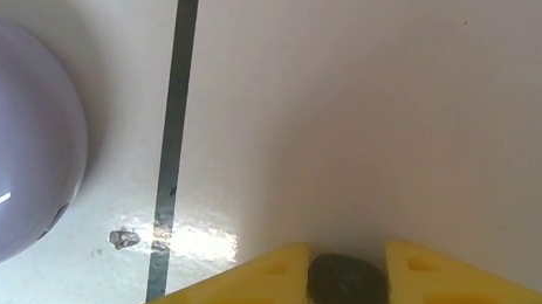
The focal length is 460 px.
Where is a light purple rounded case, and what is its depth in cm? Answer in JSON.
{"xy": [12, 163], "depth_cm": 7.8}
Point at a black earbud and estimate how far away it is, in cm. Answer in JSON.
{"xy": [349, 297], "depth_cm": 8.8}
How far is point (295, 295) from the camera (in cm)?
7.0
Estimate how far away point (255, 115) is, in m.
0.090
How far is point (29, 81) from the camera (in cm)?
7.8
